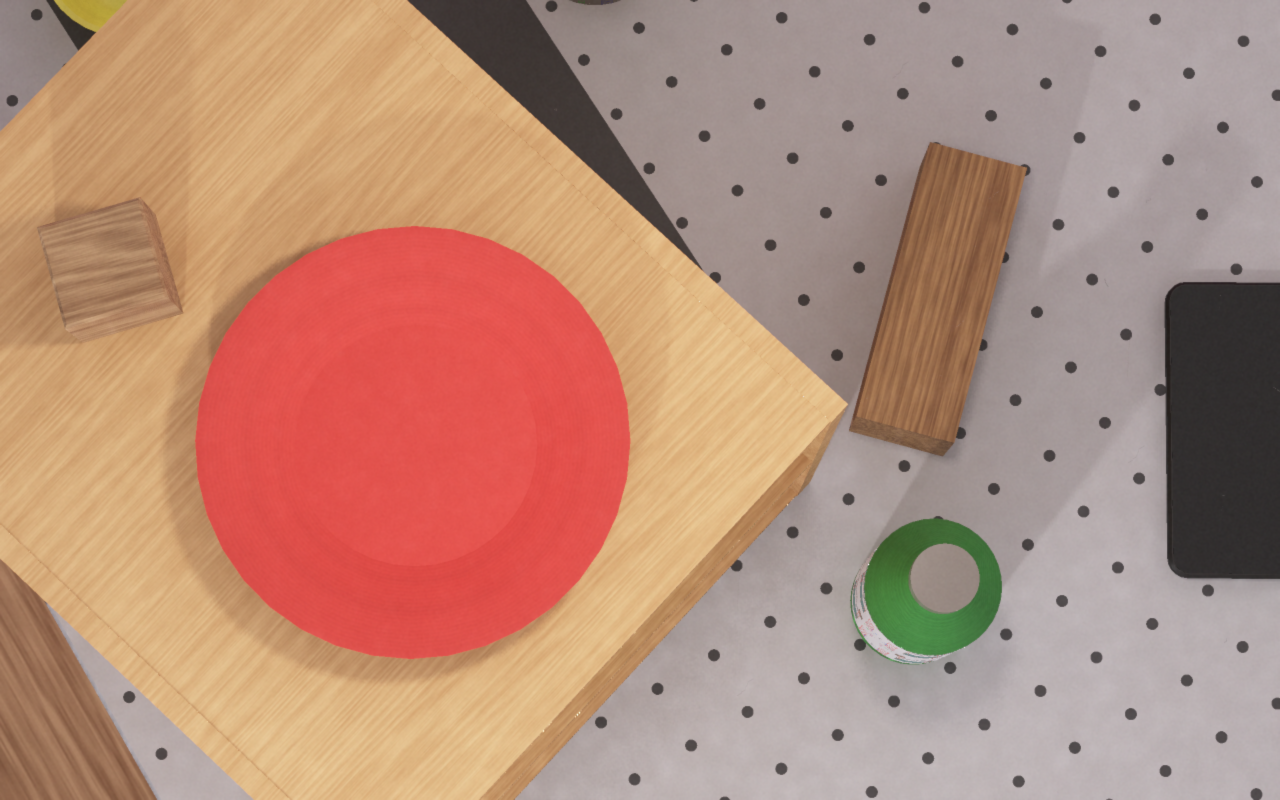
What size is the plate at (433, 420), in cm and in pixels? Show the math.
Real size ≈ 16.7 cm
Edges: (259, 595), (565, 289)
Size in the image = √((565 - 259)² + (595 - 289)²) = 433 px
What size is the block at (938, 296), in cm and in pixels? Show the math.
Real size ≈ 14.4 cm
Edges: (899, 444), (976, 155)
Size in the image = √((976 - 899)² + (444 - 155)²) = 299 px
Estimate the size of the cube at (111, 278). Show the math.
Real size ≈ 5.0 cm
Edges: (92, 211), (127, 329)
Size in the image = √((127 - 92)² + (329 - 211)²) = 123 px
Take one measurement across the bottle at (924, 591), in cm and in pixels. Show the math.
Real size ≈ 6.0 cm
Edges: (879, 546), (973, 640)
Size in the image = √((973 - 879)² + (640 - 546)²) = 133 px
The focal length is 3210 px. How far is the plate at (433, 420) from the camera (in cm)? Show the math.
Distance from the camera = focal length × real size / size in the image = 3210 × 16.7 / 433 = 123.8 cm
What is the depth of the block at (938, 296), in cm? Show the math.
Distance from the camera = focal length × real size / size in the image = 3210 × 14.4 / 299 = 154.6 cm
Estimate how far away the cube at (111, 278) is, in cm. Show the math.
Distance from the camera = focal length × real size / size in the image = 3210 × 5.0 / 123 = 130.5 cm
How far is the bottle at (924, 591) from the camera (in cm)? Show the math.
Distance from the camera = focal length × real size / size in the image = 3210 × 6.0 / 133 = 144.8 cm
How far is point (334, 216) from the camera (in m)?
1.272
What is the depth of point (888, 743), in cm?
156.8
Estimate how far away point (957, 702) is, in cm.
157.0
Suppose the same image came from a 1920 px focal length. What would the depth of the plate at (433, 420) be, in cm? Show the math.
Distance from the camera = focal length × real size / size in the image = 1920 × 16.7 / 433 = 74.1 cm
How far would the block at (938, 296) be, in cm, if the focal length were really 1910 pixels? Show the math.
Distance from the camera = focal length × real size / size in the image = 1910 × 14.4 / 299 = 92.0 cm
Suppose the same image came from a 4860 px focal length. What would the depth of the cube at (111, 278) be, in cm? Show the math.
Distance from the camera = focal length × real size / size in the image = 4860 × 5.0 / 123 = 197.6 cm
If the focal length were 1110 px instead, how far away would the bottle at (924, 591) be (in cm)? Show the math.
Distance from the camera = focal length × real size / size in the image = 1110 × 6.0 / 133 = 50.1 cm
